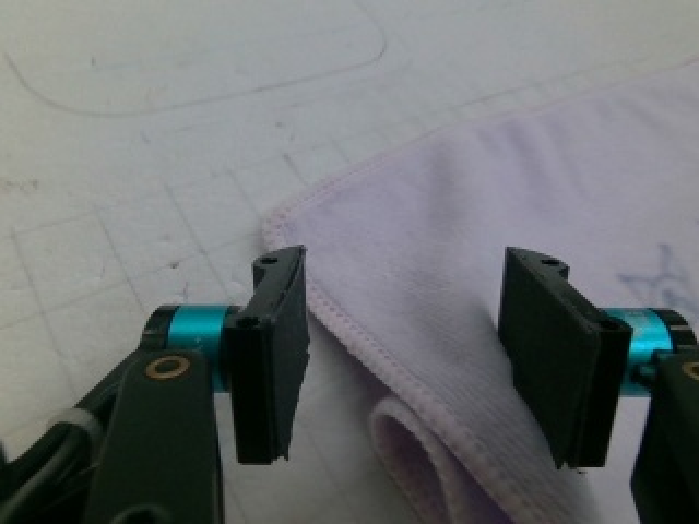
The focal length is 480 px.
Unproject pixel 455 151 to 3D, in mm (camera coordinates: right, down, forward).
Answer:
(40, -41, 177)

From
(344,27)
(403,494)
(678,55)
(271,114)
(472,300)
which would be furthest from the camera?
(678,55)

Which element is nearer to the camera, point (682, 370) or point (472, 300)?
point (682, 370)

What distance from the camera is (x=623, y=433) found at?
0.12 meters

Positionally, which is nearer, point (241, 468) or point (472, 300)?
point (241, 468)

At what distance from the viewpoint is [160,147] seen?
0.484 feet

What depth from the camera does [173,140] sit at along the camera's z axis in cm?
15.0

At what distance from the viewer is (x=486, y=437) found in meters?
0.09

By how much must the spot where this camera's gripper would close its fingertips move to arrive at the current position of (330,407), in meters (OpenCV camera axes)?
(-0.016, 0.028, 0.003)

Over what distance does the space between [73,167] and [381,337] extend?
0.330 feet

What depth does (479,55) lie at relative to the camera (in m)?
0.23

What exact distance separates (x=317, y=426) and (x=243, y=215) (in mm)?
65

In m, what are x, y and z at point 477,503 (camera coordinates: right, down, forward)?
(0.024, 0.044, 0.086)

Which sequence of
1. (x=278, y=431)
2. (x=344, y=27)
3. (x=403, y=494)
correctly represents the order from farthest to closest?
(x=344, y=27)
(x=403, y=494)
(x=278, y=431)

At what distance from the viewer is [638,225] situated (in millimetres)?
184

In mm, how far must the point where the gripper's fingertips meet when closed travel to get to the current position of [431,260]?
26

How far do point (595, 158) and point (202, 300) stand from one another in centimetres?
17.3

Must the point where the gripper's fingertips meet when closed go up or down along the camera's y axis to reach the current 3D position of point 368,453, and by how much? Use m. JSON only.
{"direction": "down", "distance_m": 0.035}

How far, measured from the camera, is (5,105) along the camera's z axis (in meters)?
0.14

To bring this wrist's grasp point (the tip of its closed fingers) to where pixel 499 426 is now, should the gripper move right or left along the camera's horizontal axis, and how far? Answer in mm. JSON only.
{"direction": "right", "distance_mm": 17}

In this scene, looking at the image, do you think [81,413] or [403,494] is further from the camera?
[403,494]

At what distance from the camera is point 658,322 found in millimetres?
77

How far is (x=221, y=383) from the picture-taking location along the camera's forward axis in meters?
0.08

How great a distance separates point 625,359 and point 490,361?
3.9 centimetres

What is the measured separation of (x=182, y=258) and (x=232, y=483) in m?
0.06

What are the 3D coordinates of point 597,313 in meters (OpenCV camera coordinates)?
(0.040, 0.008, 0.075)
